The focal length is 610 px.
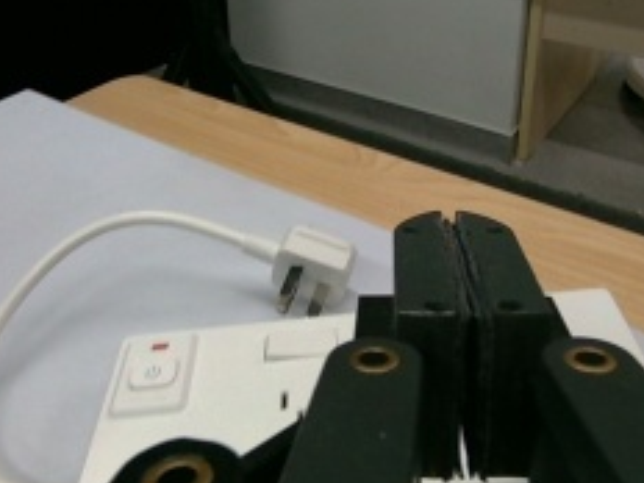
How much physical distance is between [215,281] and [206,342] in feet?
0.232

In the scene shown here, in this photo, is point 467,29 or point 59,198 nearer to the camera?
point 59,198

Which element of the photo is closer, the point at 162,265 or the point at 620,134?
the point at 162,265

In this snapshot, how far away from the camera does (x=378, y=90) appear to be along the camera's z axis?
1.635m

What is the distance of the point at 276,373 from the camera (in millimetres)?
243

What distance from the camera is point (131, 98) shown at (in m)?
0.560

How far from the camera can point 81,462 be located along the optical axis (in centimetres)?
25.3

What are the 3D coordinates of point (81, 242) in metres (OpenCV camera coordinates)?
(-0.112, 0.000, 0.300)

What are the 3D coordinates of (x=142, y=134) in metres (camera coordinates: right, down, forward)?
(-0.143, -0.087, 0.507)

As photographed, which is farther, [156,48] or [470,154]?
[470,154]

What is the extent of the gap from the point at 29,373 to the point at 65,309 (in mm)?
41

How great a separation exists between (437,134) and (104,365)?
140.1 cm

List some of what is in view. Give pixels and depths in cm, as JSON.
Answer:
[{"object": "power strip", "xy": [212, 398], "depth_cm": 23.8}, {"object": "plug", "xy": [312, 267], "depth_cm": 28.3}]

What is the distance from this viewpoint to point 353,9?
1536mm

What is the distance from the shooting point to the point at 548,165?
1462 millimetres

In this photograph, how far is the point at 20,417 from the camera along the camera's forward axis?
0.274 meters

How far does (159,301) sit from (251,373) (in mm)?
96

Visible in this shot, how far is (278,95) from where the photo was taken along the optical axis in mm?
1878
